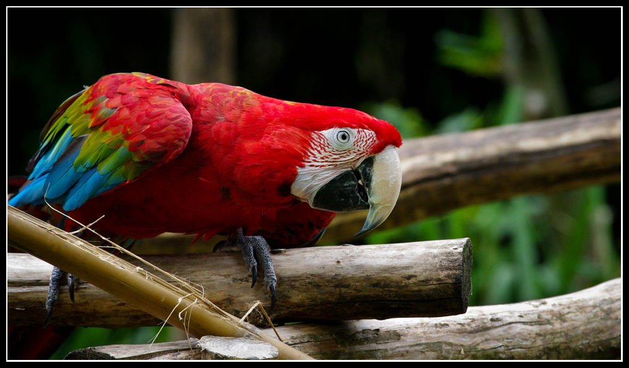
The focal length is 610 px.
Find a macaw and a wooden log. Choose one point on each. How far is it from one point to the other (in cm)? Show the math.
Macaw: at (210, 167), depth ≈ 65.4 cm
Wooden log: at (453, 335), depth ≈ 68.4 cm
Gap across the image ≈ 32.8 cm
Depth gap = 68.4 - 65.4 = 3.0 cm
Straight-line distance = √(gap across the image² + depth gap²) = √(32.8² + 3.0²) = 32.9 cm
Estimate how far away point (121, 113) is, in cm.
65.7
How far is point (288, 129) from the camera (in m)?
0.638
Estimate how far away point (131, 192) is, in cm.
66.8
